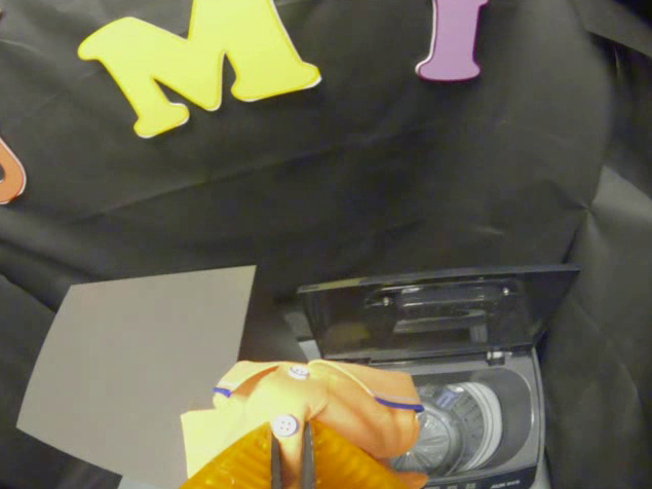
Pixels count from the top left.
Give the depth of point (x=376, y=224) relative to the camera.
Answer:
0.823 meters.
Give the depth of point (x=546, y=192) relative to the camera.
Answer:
0.623 meters.
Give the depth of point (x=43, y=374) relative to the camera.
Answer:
0.305 meters.
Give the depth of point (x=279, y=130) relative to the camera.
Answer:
0.568 meters.
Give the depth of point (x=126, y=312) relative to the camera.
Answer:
0.374 meters.
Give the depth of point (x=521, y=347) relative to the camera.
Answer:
0.456 meters.
